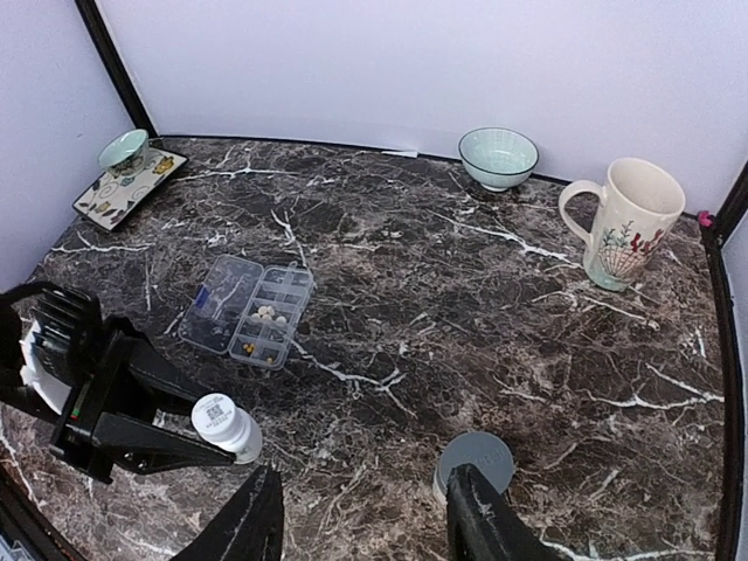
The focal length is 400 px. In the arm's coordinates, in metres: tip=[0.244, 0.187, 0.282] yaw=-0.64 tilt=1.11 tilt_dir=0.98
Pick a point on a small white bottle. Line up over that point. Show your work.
Small white bottle: at (222, 423)
Spot straight below the gripper: (400, 530)
Offset right in the image ≈ -0.084 m
Offset up in the image ≈ 0.044 m
Image right, in the arm's axes = (cos(yaw), sin(yaw)) = (cos(-0.64), sin(-0.64)) = (0.802, -0.597)
Image up, in the arm's axes = (-sin(yaw), cos(yaw)) = (0.597, 0.802)
Move = offset right · image right + offset up · image up = -0.084 · (0.802, -0.597) + 0.044 · (0.597, 0.802) = (-0.041, 0.085) m
New position = tip + move = (0.244, 0.187) + (-0.041, 0.085) = (0.203, 0.272) m
Distance to move = √((-0.041)² + 0.085²) = 0.094 m
Lined up already (within 0.02 m)? 0.094 ≥ 0.02, so no
